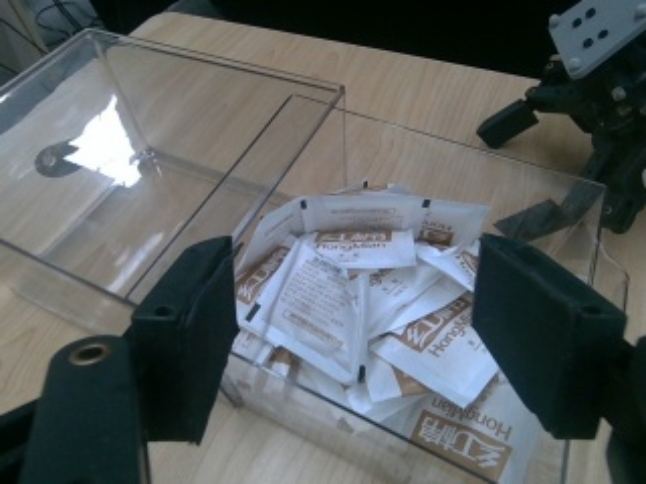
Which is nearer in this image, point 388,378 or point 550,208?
point 388,378

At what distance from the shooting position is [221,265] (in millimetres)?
89

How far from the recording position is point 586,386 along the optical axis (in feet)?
0.240

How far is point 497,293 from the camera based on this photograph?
94 mm

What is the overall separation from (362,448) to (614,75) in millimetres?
225

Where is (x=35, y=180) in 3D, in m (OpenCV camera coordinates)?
(-0.195, -0.042, 0.290)

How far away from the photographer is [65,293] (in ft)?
0.677

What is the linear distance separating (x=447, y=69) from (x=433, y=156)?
0.234 meters

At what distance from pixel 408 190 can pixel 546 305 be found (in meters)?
0.173

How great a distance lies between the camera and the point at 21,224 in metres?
0.295

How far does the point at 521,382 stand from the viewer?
0.085 meters

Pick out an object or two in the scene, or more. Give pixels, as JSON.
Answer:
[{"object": "clear plastic box", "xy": [473, 174]}]

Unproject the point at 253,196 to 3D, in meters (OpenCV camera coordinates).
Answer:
(-0.034, -0.022, 0.214)

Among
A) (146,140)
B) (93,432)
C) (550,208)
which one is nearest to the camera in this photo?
(93,432)

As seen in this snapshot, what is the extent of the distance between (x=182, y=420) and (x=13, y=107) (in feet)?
0.872

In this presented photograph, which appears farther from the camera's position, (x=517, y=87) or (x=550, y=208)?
(x=517, y=87)

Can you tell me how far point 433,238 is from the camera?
0.264 meters

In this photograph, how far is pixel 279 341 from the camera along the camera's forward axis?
8.24 inches
